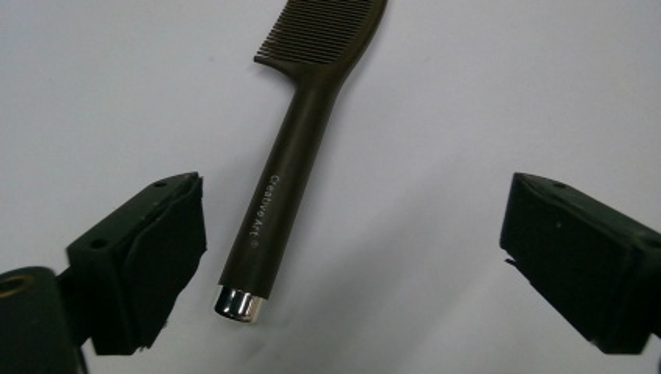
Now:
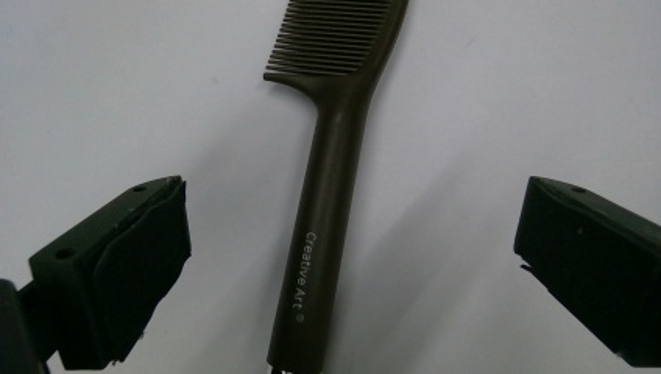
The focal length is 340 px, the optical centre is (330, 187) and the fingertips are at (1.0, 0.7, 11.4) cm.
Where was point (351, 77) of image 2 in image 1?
[327, 65]
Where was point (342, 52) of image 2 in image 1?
[322, 46]
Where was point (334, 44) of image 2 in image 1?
[317, 40]
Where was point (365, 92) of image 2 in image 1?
[337, 79]
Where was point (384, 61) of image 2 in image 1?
[356, 58]
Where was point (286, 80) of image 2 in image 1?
[272, 63]
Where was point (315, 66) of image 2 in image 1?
[298, 55]
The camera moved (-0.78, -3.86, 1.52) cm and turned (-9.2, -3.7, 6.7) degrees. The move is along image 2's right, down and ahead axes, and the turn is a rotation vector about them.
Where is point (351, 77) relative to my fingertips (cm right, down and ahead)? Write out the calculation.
In image 1: (327, 65)
Lens distortion: small
Corrected for the turn = (327, 65) rotated by (9.2, 3.7, -6.7) degrees = (331, -1)
Parallax in y = -1 - 77 = -78 px
Pixels from centre = -1 - 187 = -188 px
Depth = (focal length * move down - pixels from centre * move ahead) / parallax = (340 * (-3.86) - (-188) * 1.52) / (-78) = (-1312.4 - (-285.76)) / (-78) = -1026.64 / (-78) = 13.2 cm
Right of the camera = (x - centre x) * depth / focal length = (351 - 330) * 13.2 / 340 = 0.8 cm
Down from the camera = (y - centre y) * depth / focal length = (77 - 187) * 13.2 / 340 = -4.3 cm
From the fingertips = (right, down, depth) - fingertips = (0.8, -4.3, 13.2) - (1.0, 0.7, 11.4) = (-0.2, -5.0, 1.8) cm
Would closing now pinch that exact spot? no
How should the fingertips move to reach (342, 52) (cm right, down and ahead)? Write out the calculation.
In image 1: (322, 46)
Lens distortion: small
Corrected for the turn = (322, 46) rotated by (9.2, 3.7, -6.7) degrees = (323, -22)
Parallax in y = -22 - 52 = -74 px
Pixels from centre = -22 - 187 = -209 px
Depth = (focal length * move down - pixels from centre * move ahead) / parallax = (340 * (-3.86) - (-209) * 1.52) / (-74) = (-1312.4 - (-317.68)) / (-74) = -994.72 / (-74) = 13.4 cm
Right of the camera = (x - centre x) * depth / focal length = (342 - 330) * 13.4 / 340 = 0.5 cm
Down from the camera = (y - centre y) * depth / focal length = (52 - 187) * 13.4 / 340 = -5.3 cm
From the fingertips = (right, down, depth) - fingertips = (0.5, -5.3, 13.4) - (1.0, 0.7, 11.4) = (-0.5, -6.0, 2.0) cm
Would closing now pinch that exact spot? no
